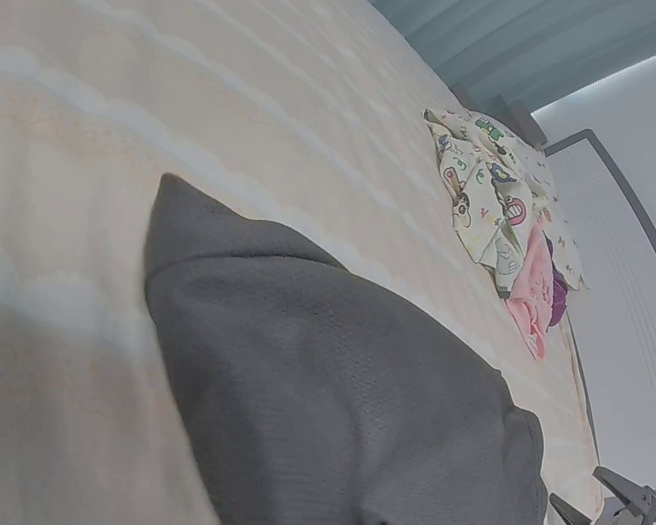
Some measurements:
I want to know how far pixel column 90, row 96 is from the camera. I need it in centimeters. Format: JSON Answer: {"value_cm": 10.5}
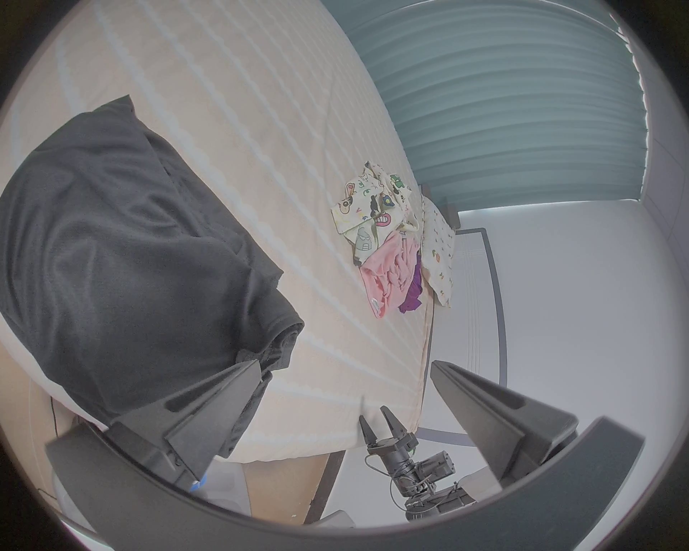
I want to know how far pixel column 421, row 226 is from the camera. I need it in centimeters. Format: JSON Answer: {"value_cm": 103.9}
